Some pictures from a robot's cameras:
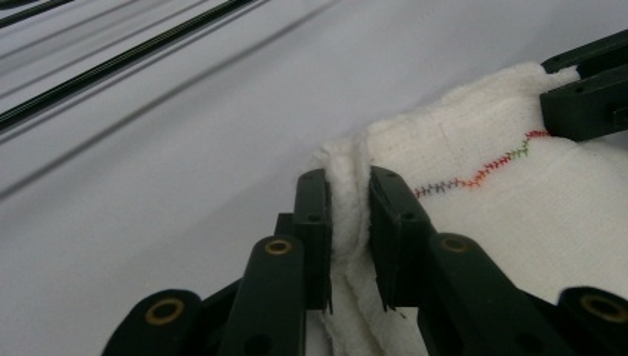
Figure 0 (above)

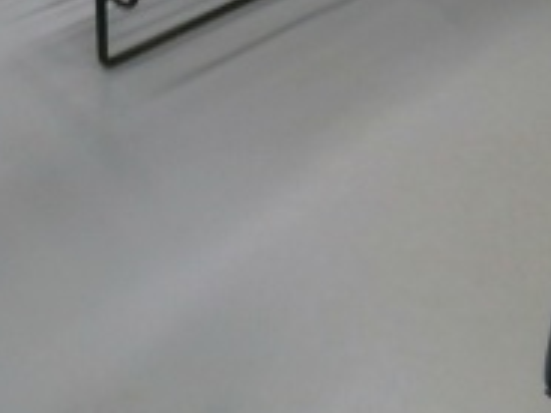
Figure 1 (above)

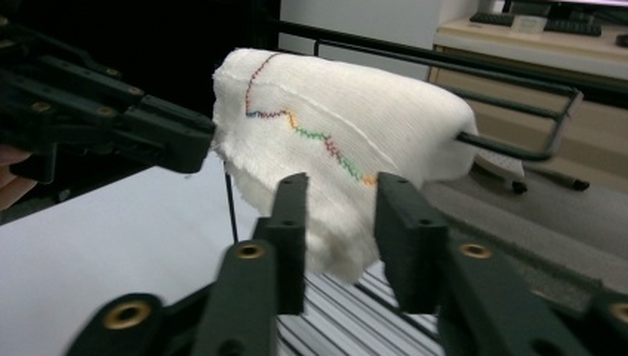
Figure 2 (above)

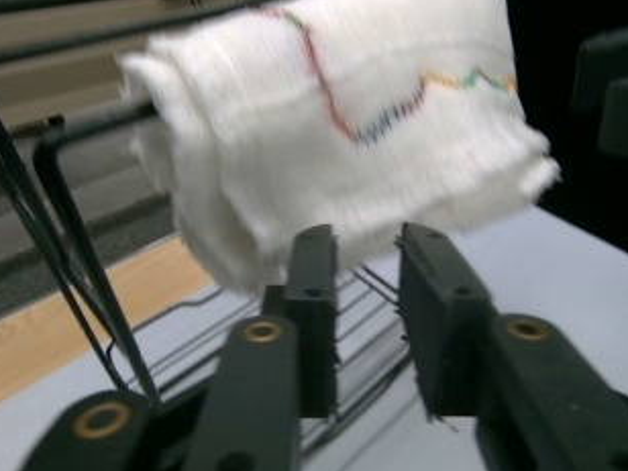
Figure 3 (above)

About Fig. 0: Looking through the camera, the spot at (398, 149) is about 10.6 centimeters away.
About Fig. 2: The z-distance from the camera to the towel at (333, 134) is 13.9 centimeters.
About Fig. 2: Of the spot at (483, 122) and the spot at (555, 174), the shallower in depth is the spot at (483, 122).
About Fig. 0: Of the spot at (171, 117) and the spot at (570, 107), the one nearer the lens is the spot at (570, 107).
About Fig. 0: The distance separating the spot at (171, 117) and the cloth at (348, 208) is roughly 8.1 centimeters.
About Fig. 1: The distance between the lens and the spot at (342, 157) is 25.8 centimeters.
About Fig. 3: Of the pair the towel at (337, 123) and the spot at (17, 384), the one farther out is the spot at (17, 384).
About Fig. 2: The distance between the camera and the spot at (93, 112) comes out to 14.4 centimeters.
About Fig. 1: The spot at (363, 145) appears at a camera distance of 26.4 centimeters.
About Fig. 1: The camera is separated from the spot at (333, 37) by 30.9 centimeters.
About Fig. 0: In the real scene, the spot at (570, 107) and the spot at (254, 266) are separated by 11.4 centimeters, point to point.
